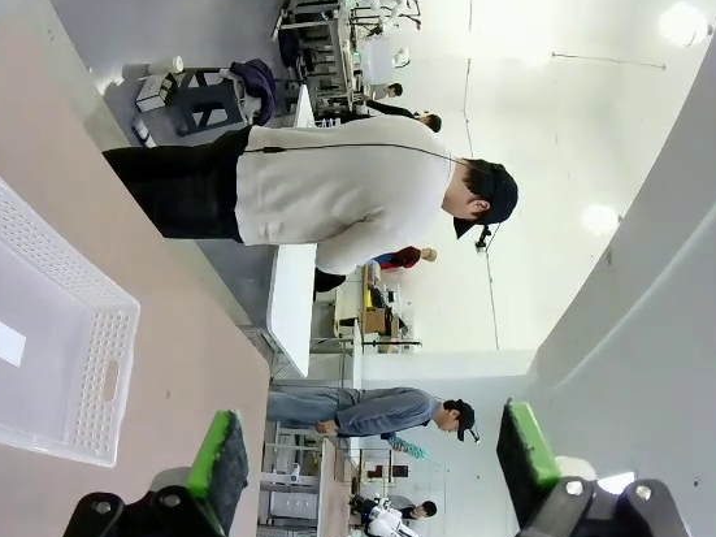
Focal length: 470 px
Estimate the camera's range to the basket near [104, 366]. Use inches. I'd say 20.2 in.
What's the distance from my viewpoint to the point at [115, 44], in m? Somewhere near 1.771 m.
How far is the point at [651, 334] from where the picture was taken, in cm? 236.4 cm from the camera.
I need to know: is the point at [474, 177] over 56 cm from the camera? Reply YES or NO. YES
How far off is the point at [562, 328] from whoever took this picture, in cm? Estimated at 376.0 cm.
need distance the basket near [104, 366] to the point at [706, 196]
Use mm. It comes to 2453 mm.
